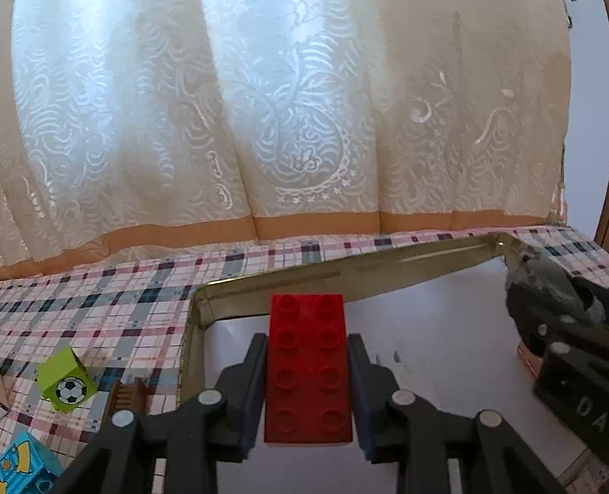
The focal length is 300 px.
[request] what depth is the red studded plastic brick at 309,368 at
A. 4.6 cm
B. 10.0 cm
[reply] B.
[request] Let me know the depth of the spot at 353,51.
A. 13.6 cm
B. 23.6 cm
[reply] B.
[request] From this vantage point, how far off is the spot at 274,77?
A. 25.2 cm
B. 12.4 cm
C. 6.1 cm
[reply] A.
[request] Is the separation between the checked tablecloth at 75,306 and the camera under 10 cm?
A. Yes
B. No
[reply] B.
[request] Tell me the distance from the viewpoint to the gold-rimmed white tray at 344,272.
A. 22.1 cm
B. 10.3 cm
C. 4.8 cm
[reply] A.
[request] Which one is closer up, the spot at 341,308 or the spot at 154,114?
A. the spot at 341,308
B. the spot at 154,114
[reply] A.
